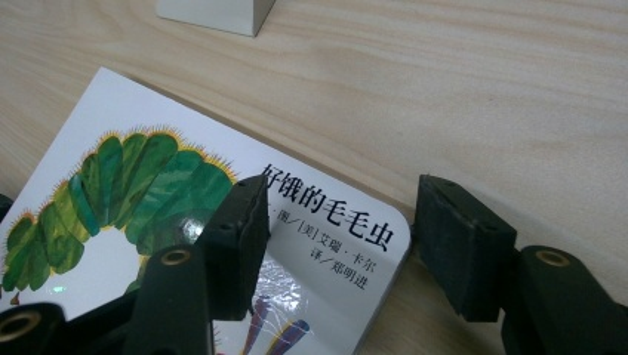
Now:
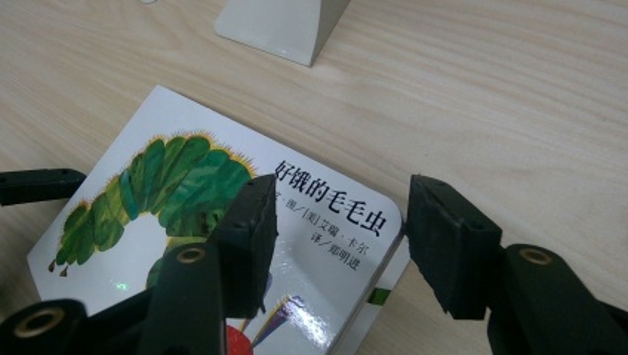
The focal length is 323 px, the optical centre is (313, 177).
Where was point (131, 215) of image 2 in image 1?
moved
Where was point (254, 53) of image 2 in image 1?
[194, 31]
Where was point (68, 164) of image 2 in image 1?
[10, 179]
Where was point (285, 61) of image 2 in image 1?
[227, 34]
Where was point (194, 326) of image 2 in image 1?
on the gripper
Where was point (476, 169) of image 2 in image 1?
[474, 148]
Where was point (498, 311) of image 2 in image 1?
on the gripper
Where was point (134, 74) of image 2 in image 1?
[76, 74]
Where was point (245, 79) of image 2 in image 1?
[183, 62]
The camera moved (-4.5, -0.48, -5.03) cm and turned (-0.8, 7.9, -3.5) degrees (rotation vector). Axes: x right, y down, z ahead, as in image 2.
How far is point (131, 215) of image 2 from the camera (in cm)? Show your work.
Same point in image 1: it moved, so can't triangulate
Depth ~ 19.6 cm
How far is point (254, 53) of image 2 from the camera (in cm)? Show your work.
Same point in image 1: (194, 31)
Lens distortion: small
Corrected for the turn = (194, 31) rotated by (0.8, -7.9, 3.5) degrees = (150, 7)
Shift in x = 150 - 254 = -104 px
Pixels from centre = 150 - 313 = -163 px
Depth = (focal length * move right - pixels from centre * move ahead) / shift = (323 * (-4.5) - (-163) * (-5.03)) / (-104) = (-1453.5 - 819.89) / (-104) = -2273.39 / (-104) = 21.9 cm
